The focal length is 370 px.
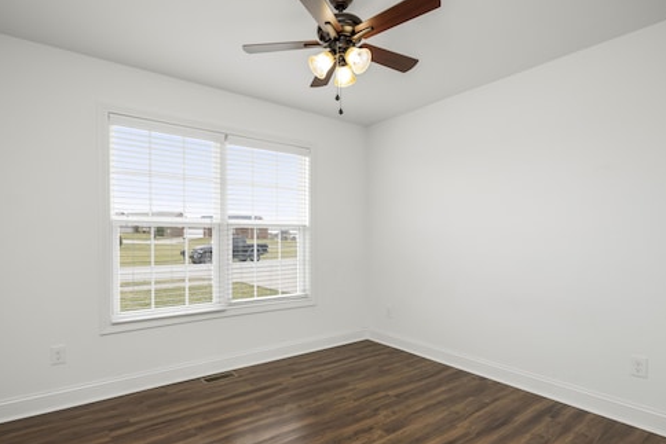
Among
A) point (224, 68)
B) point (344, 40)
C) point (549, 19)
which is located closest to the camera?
point (344, 40)

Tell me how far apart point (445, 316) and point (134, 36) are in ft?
12.1

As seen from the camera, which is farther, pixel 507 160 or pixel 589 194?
pixel 507 160

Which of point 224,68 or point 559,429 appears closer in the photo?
point 559,429

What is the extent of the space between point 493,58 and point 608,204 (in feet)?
4.62

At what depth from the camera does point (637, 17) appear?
102 inches

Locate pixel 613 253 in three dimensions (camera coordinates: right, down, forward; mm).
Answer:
(2023, 241, 2774)

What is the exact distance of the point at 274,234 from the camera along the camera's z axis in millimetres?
3960

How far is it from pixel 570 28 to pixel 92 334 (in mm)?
4148

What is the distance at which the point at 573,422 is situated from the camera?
2.59 meters

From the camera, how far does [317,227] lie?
425 centimetres

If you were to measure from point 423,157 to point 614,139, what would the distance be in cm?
171

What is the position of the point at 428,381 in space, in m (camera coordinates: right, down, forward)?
(0.85, 1.45, 3.26)

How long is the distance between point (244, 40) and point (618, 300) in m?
3.29

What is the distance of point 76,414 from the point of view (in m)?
2.48

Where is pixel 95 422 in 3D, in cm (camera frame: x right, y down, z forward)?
(-166, 141, 238)

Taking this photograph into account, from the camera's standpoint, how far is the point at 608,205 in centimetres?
282

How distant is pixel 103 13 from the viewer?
7.69 ft

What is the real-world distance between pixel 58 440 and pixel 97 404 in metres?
0.50

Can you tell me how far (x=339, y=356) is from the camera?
3892 mm

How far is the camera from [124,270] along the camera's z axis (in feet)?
9.73

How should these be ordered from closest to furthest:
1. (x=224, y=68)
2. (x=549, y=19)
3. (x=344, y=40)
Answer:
(x=344, y=40), (x=549, y=19), (x=224, y=68)

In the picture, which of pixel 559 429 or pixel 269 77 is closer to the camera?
pixel 559 429
